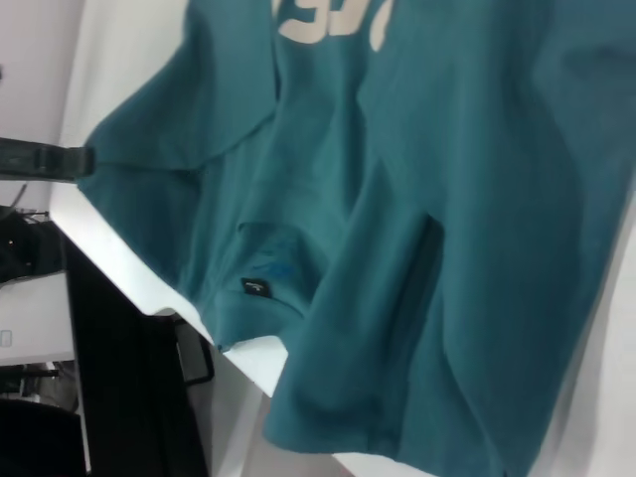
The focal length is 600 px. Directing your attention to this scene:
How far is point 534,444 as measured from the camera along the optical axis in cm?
22.5

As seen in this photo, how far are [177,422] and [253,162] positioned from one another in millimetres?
581

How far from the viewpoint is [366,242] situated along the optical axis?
273 millimetres

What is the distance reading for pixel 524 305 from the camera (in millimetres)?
216

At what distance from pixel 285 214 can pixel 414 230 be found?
0.124 m

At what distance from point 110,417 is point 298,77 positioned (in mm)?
546

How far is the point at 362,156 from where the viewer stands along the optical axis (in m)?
0.315

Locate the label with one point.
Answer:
[255,286]

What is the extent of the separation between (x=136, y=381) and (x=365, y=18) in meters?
0.630

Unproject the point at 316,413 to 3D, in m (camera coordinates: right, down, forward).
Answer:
(-0.003, 0.078, 0.273)

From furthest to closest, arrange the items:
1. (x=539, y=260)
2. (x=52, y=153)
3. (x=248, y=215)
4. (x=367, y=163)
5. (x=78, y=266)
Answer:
1. (x=78, y=266)
2. (x=52, y=153)
3. (x=248, y=215)
4. (x=367, y=163)
5. (x=539, y=260)

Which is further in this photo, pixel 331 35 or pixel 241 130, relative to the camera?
pixel 241 130

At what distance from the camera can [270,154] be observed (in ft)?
1.205

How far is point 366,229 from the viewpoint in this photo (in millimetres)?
274

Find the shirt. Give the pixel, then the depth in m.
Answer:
[477,248], 0.216 m

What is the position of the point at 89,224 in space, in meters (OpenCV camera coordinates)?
(-0.275, -0.021, 0.711)

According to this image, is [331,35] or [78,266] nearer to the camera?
[331,35]

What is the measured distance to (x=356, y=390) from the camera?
0.272 metres

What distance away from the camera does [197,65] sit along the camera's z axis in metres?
0.468
